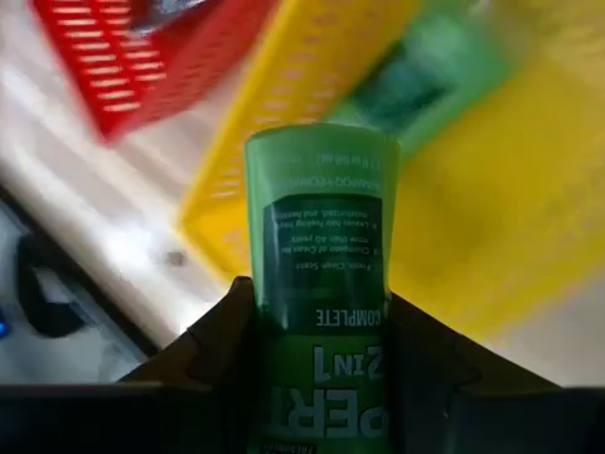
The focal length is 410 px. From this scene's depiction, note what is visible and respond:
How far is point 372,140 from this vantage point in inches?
3.09

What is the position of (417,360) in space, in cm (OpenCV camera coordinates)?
(1.9, 2.2, 6.7)

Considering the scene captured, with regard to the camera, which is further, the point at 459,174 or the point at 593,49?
the point at 459,174

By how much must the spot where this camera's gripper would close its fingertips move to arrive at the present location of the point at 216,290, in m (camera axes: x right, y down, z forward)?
(-0.063, 0.022, 0.161)

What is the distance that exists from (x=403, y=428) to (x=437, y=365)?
20 millimetres

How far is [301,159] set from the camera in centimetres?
7.5

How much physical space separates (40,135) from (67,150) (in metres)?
0.038

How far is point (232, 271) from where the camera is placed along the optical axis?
178 millimetres

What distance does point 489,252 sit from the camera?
0.169 m

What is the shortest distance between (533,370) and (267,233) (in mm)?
157

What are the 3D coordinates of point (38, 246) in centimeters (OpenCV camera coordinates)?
(-23.7, 1.7, 35.3)

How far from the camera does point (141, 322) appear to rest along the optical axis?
0.332 m

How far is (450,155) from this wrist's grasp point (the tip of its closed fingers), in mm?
89

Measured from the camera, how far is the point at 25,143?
0.346 metres

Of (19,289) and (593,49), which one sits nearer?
(593,49)

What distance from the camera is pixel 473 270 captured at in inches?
6.87

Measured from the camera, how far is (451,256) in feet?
0.579

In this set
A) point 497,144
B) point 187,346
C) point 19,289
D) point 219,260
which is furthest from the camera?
point 19,289

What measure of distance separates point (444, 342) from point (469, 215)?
0.110 meters

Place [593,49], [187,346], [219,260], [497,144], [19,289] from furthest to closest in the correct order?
1. [19,289]
2. [219,260]
3. [497,144]
4. [593,49]
5. [187,346]

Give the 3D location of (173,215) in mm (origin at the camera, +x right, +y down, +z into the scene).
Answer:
(-87, -8, 269)

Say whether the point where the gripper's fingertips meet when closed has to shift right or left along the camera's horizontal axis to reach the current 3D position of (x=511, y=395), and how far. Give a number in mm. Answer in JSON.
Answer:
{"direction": "right", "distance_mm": 18}

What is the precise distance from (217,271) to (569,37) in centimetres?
15.2

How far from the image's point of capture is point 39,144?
0.333 metres

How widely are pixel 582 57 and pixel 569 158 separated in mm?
32

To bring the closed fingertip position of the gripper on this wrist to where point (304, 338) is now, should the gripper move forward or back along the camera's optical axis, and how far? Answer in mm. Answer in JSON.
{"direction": "back", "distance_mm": 38}

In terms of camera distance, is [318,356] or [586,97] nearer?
[318,356]
